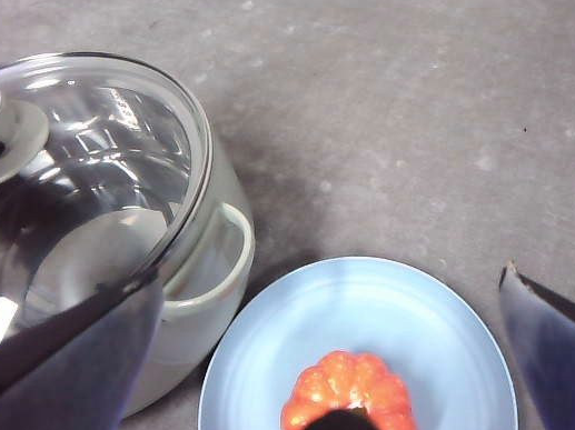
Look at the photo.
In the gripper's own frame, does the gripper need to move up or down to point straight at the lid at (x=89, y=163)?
down
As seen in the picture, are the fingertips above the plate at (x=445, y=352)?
yes
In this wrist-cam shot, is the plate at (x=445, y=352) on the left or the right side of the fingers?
right
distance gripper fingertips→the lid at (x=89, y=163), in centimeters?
34.3
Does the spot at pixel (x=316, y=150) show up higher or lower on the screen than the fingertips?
higher
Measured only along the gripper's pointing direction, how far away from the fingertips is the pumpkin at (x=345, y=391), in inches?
4.4
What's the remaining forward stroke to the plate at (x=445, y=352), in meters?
0.168
